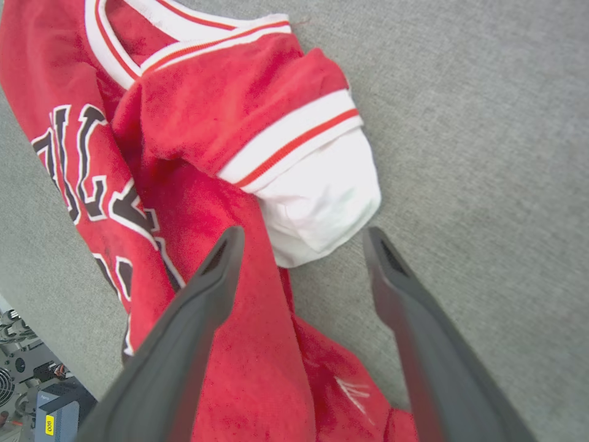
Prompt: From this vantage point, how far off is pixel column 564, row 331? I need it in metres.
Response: 0.132 metres

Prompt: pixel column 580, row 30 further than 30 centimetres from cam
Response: No

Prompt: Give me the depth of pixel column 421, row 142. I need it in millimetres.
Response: 152 millimetres

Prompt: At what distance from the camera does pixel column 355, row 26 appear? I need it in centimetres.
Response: 16.6 centimetres

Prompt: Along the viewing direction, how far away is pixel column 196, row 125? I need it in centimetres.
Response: 13.3 centimetres

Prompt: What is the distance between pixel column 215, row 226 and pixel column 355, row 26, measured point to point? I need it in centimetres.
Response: 13.6 centimetres

